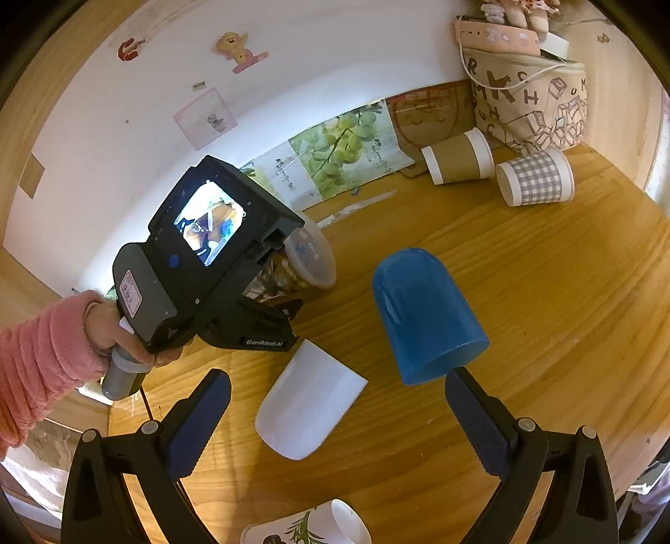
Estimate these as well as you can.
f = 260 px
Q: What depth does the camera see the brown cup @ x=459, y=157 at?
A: 253 millimetres.
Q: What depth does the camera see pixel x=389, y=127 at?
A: 335 millimetres.
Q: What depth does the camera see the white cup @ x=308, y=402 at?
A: 176 millimetres.
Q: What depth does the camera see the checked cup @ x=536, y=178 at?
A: 195 millimetres.
